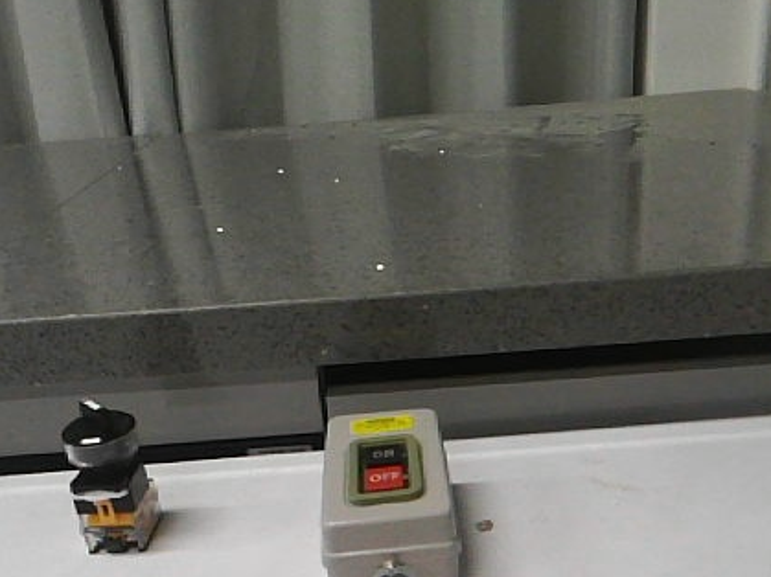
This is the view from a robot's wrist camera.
**From the image, estimate how long the black-knobbed selector switch really is.**
2.9 in

**How far is the grey control box from me, looking through this camera?**
14.8 in

**If you stretched a string from the grey control box @ (389, 522) straight to the black-knobbed selector switch @ (107, 478), how long would it be?**
5.8 in

